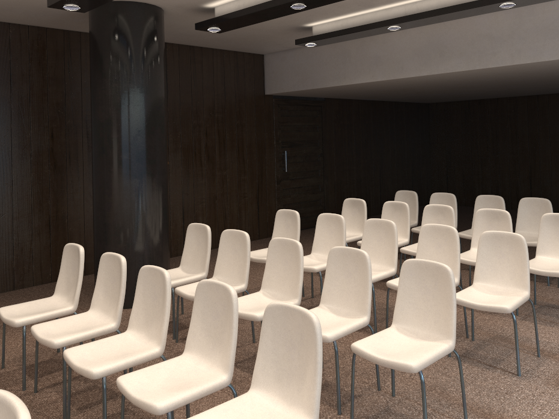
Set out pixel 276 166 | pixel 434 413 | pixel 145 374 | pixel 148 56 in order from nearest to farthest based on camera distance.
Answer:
pixel 145 374, pixel 434 413, pixel 148 56, pixel 276 166

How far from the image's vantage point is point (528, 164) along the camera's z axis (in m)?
11.2

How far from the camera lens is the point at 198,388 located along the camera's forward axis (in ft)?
8.99

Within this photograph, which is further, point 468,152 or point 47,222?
point 468,152

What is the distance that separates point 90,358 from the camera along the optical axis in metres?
3.19

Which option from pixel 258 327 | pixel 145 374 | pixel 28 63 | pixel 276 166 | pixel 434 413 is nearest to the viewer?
pixel 145 374

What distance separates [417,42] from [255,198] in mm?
3731

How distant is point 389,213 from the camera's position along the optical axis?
6.43 metres

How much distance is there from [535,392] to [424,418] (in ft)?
3.65

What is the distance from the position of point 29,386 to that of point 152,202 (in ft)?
7.01

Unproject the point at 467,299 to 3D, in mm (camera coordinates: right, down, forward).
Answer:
(1385, 647, 4007)

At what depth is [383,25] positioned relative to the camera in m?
5.73

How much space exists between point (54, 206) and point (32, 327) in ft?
10.7

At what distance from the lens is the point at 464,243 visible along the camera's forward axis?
8.27m

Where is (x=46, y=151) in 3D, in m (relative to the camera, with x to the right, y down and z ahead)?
(-2.87, -0.72, 6.48)

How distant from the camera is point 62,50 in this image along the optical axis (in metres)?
6.46

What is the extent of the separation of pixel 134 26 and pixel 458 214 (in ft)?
26.8

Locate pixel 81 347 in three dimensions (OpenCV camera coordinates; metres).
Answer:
(-1.18, 0.81, 3.31)

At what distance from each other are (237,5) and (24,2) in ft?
7.11

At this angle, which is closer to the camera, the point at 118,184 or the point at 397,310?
the point at 397,310

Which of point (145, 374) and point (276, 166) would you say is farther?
point (276, 166)

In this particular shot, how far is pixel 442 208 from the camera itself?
592 cm

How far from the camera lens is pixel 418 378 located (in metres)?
3.86
